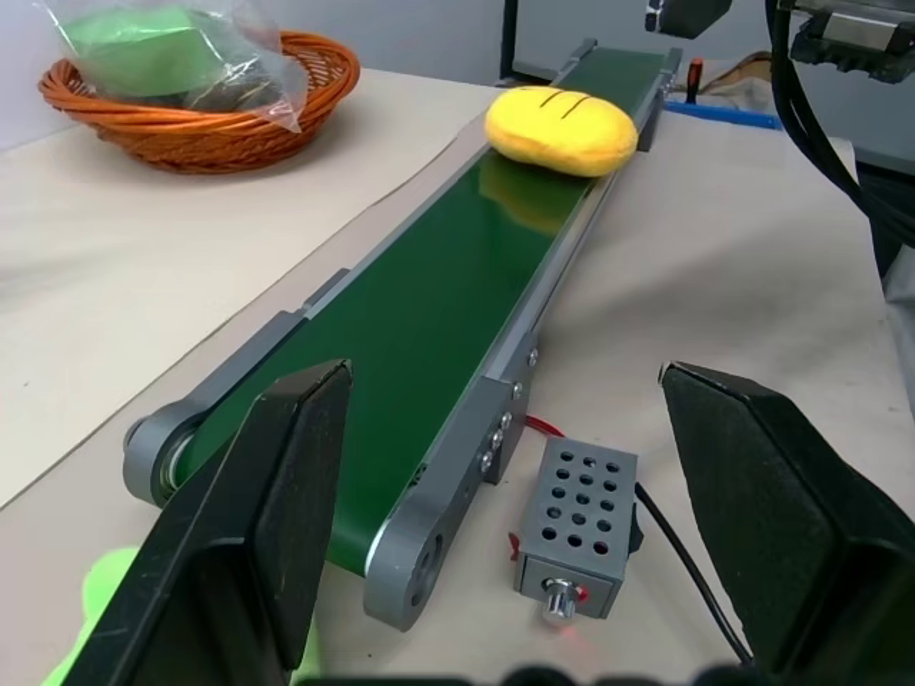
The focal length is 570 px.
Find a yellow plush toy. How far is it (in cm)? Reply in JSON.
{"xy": [561, 129], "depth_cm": 34.9}
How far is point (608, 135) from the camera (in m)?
0.34
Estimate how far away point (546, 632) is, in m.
0.21
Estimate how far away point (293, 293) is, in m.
0.37
